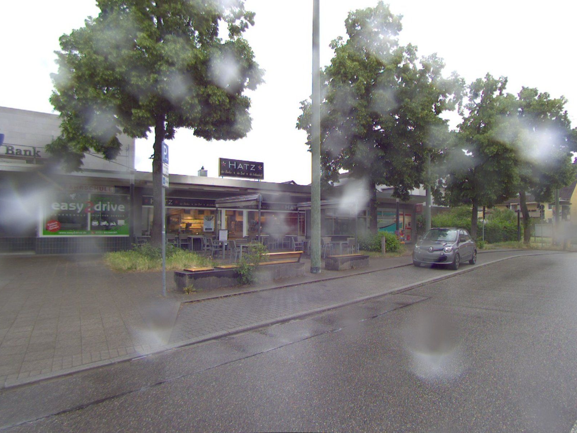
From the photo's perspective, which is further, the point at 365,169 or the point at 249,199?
the point at 365,169

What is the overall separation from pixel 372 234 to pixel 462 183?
9.45 metres

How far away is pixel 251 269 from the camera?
9375 mm

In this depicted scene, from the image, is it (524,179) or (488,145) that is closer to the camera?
(488,145)

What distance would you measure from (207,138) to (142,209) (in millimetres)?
6679

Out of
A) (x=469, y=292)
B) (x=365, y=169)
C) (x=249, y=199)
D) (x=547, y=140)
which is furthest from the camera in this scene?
(x=547, y=140)

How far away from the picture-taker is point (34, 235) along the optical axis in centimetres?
1646

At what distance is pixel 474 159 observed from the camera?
23.4 m

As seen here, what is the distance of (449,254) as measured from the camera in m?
13.2

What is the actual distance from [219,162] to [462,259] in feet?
43.5

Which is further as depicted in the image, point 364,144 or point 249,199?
point 364,144

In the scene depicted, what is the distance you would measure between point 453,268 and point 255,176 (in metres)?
12.3

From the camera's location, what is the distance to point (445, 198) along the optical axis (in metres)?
26.7

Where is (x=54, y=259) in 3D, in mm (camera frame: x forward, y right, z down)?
(13972, -9109, 1602)

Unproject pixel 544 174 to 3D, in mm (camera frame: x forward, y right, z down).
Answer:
(26059, 18972, -2999)

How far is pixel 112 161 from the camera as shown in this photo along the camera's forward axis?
17.9 m

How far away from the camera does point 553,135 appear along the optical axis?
2825 centimetres

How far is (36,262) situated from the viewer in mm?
12972

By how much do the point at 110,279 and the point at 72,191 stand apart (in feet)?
42.9

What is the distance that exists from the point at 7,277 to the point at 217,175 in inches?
443

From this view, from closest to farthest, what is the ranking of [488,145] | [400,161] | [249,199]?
[249,199]
[400,161]
[488,145]

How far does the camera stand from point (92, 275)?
33.0ft

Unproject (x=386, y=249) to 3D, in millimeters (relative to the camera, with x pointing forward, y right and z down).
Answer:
(19045, 5275, 1690)
